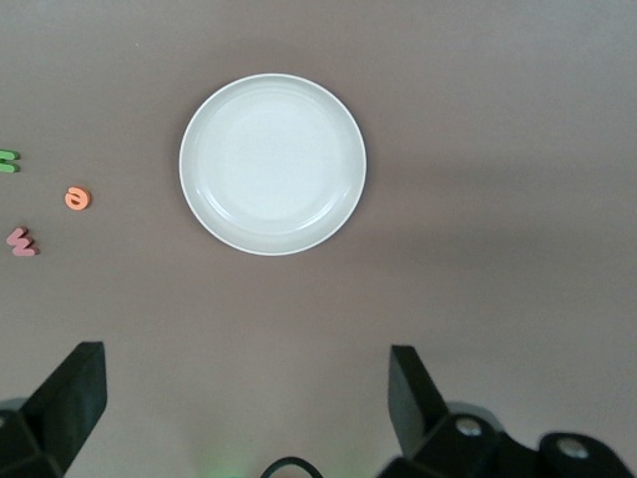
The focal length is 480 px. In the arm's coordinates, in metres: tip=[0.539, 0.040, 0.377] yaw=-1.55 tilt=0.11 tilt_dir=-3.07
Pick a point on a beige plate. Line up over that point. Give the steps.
Beige plate: at (272, 162)
Where the gripper would land: (268, 156)
Gap right in the image: about 0.004 m
Gap up in the image: about -0.007 m
Image right, in the arm's axes = (cos(yaw), sin(yaw)) = (cos(-1.55), sin(-1.55)) = (0.021, -1.000)
Image up, in the arm's axes = (-sin(yaw), cos(yaw)) = (1.000, 0.021)
Move = gap right * image right + gap up * image up = 0.004 * (0.021, -1.000) + (-0.007) * (1.000, 0.021) = (-0.007, -0.004) m
Target = tip + move = (0.539, 0.040) + (-0.007, -0.004) = (0.532, 0.036) m
Distance to move = sqrt((-0.007)^2 + (-0.004)^2) = 0.008 m
Lined up before the move (within 0.02 m)? 0.008 < 0.02, so yes
